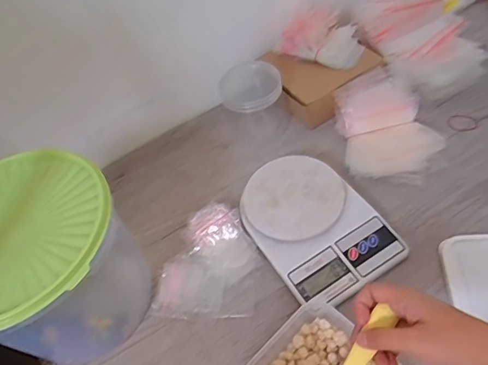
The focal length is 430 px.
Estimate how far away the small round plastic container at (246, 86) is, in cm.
67.2
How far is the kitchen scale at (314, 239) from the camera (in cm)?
57.1
